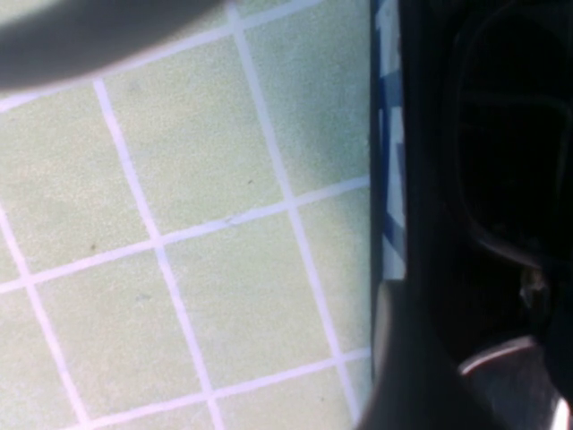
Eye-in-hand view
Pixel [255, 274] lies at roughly 0.15 m from the camera.
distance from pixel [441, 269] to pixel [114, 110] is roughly 0.10 m
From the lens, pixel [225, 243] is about 0.15 m away.
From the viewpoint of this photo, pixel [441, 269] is 0.14 m away.
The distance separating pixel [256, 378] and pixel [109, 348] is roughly 0.04 m.
